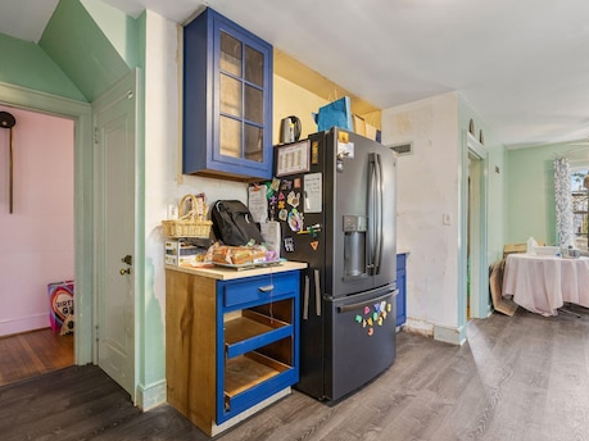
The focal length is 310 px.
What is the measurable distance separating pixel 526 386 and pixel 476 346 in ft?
2.48

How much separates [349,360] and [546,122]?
4.08m

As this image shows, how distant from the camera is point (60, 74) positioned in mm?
2423

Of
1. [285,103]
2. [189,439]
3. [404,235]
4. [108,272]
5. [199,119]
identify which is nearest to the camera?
[189,439]

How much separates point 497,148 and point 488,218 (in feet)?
4.51

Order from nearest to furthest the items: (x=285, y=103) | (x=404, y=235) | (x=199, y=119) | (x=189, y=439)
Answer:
(x=189, y=439), (x=199, y=119), (x=285, y=103), (x=404, y=235)

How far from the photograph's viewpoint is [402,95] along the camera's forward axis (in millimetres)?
3174

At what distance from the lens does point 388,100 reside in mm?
3299

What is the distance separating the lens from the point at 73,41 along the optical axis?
2.11 metres

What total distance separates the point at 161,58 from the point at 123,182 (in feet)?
2.75

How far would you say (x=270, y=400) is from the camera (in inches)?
76.5

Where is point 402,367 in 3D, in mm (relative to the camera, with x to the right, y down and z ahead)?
(883, 1208, 2498)

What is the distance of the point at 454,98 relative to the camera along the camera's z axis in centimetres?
306

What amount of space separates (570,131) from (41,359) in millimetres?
6677

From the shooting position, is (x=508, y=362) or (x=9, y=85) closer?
(x=9, y=85)

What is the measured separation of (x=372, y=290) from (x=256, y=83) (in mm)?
1689

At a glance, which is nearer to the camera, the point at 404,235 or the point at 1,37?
the point at 1,37

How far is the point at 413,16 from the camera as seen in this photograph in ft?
6.50

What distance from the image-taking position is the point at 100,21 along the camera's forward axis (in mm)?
1894

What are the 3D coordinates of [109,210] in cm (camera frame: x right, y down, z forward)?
(-135, -6, 231)

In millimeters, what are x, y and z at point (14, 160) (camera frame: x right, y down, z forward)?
(-2830, -594, 3228)

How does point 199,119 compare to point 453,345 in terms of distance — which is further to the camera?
point 453,345

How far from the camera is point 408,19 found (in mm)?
2021
